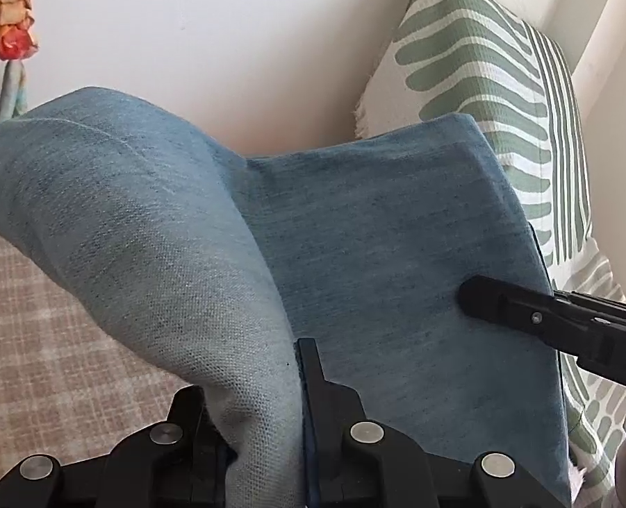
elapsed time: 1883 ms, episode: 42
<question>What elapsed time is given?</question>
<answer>The elapsed time given is 1883 ms.</answer>
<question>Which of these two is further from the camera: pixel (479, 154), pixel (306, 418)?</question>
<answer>Pixel (479, 154).</answer>
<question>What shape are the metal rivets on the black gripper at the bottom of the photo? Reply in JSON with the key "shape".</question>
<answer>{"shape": "round"}</answer>
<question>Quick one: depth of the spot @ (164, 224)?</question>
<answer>8.6 cm.</answer>
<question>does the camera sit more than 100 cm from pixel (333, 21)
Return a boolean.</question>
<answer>False</answer>
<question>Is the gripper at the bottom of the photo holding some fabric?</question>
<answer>Yes, it is.</answer>
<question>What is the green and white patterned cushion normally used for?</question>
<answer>It is normally used for resting or leaning against comfortably.</answer>
